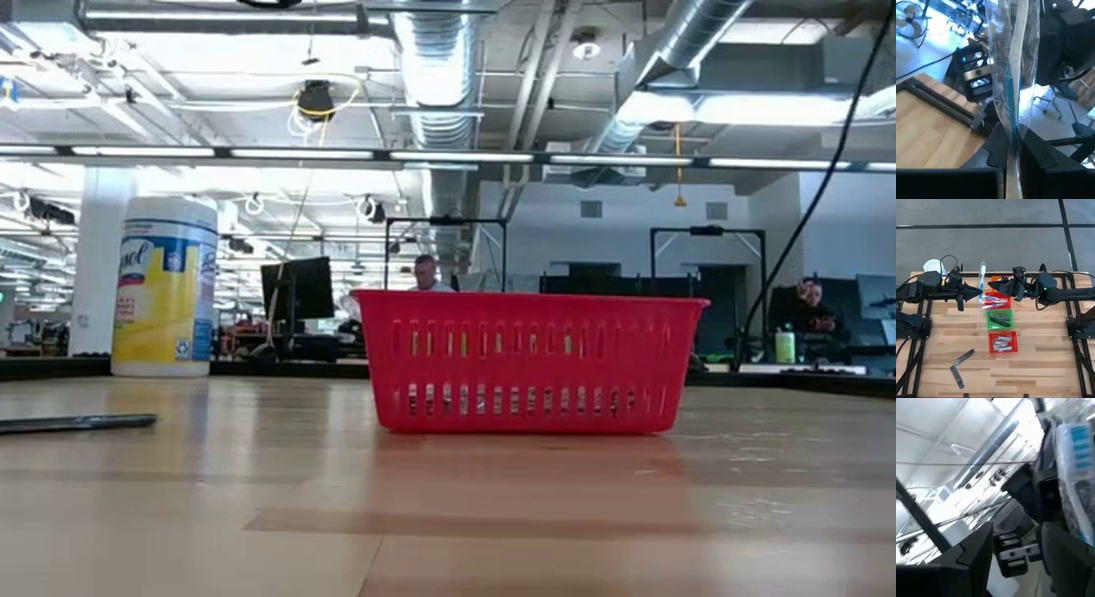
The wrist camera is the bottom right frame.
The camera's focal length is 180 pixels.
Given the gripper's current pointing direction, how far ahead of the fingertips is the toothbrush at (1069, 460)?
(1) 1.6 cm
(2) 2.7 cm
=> (1)
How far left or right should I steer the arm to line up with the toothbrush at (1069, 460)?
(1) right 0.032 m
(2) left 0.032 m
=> (1)
